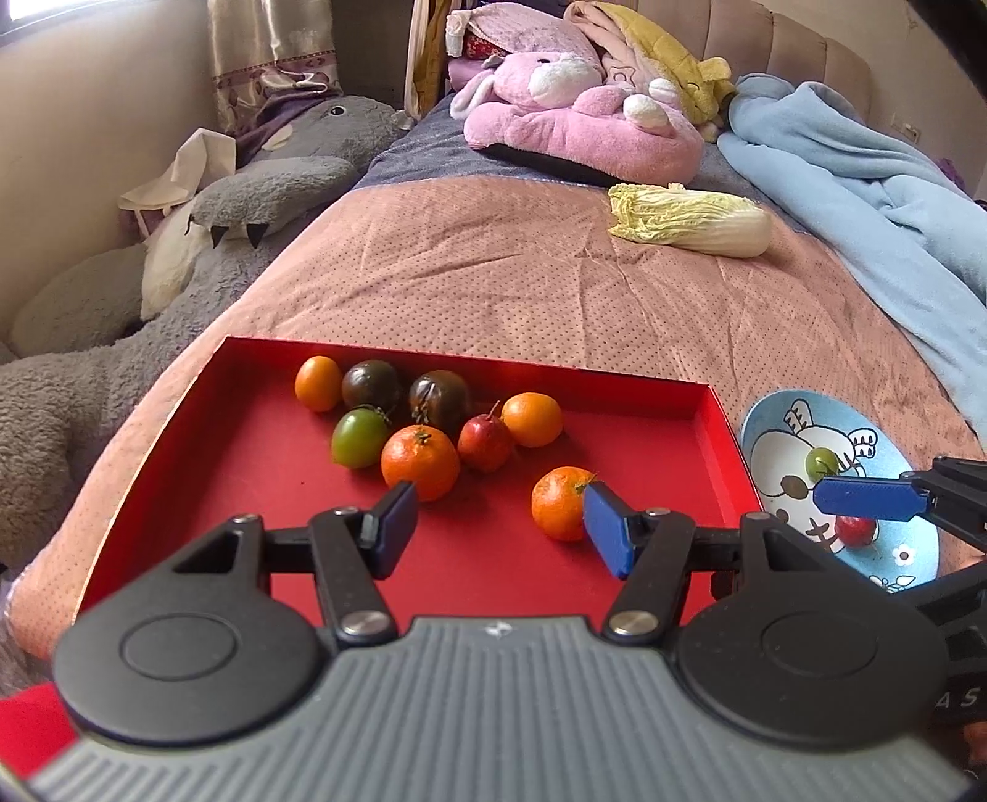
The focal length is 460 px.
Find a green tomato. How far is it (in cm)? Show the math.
Pixel: (361, 432)
Endpoints: (346, 466), (373, 408)
Size in the image = sqrt((373 - 346)^2 + (466 - 408)^2) = 64 px
Physical size: about 3.5 cm
Distance from the camera = focal length * physical size / size in the image = 460 * 3.5 / 64 = 25.2 cm
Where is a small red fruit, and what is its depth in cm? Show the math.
Pixel: (485, 446)
Endpoints: (471, 417), (497, 467)
Size in the image = sqrt((497 - 471)^2 + (467 - 417)^2) = 56 px
Physical size: about 3.1 cm
Distance from the camera = focal length * physical size / size in the image = 460 * 3.1 / 56 = 25.5 cm
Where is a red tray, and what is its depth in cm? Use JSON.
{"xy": [238, 446], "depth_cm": 24.0}
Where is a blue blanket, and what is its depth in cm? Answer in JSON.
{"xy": [810, 143], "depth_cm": 67.4}
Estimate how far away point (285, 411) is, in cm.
26.6
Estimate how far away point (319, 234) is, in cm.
45.5
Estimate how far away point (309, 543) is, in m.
0.09
